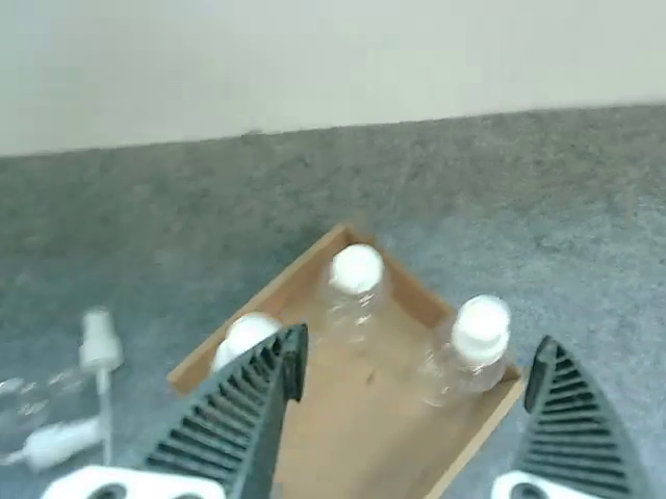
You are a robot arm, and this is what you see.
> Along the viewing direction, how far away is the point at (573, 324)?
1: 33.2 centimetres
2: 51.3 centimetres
1
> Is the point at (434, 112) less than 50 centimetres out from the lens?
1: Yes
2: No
1
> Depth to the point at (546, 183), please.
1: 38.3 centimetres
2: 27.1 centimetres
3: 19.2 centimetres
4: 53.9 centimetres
1
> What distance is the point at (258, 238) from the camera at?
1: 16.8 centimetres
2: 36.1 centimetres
2
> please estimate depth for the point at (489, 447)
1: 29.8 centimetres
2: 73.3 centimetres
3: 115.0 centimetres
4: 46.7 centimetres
1
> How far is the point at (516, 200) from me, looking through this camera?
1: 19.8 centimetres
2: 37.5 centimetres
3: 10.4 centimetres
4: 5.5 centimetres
2
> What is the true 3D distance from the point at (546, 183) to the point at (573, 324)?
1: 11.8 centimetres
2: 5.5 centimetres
1
